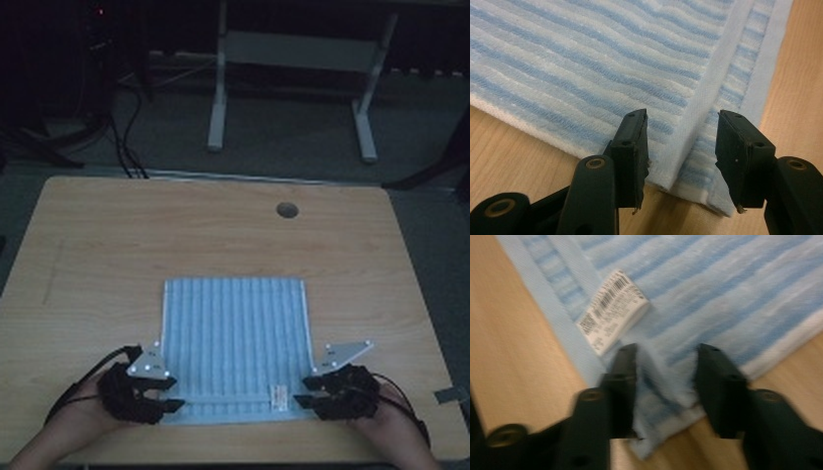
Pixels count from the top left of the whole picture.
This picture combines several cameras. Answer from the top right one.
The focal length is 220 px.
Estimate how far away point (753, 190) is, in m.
0.08
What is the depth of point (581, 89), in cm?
14.6
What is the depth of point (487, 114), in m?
0.14
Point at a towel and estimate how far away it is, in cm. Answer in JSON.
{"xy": [599, 60], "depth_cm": 15.4}
